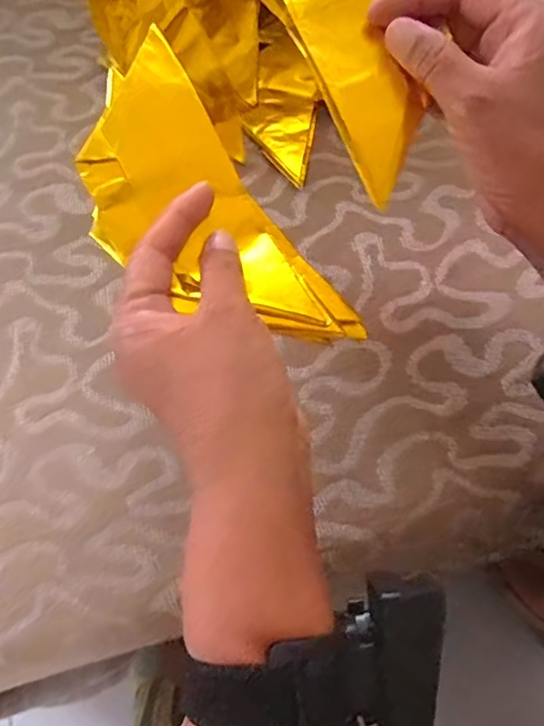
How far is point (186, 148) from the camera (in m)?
0.277
